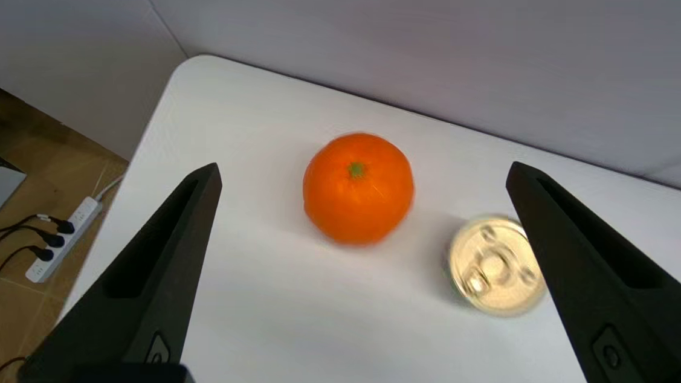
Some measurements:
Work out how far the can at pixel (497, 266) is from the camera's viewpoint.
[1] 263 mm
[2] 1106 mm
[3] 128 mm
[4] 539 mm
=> 1
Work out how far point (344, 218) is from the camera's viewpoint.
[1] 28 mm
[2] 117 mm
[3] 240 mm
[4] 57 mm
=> 3
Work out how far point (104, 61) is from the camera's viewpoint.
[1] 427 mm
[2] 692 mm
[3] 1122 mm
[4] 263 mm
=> 1
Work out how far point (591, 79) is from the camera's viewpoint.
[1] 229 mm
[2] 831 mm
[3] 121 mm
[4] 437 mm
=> 1
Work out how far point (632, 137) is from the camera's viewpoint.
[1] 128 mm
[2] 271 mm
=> 2
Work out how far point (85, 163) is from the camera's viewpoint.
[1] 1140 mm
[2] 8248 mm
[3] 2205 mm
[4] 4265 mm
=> 1
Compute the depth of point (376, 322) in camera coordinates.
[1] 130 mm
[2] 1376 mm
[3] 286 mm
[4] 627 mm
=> 3
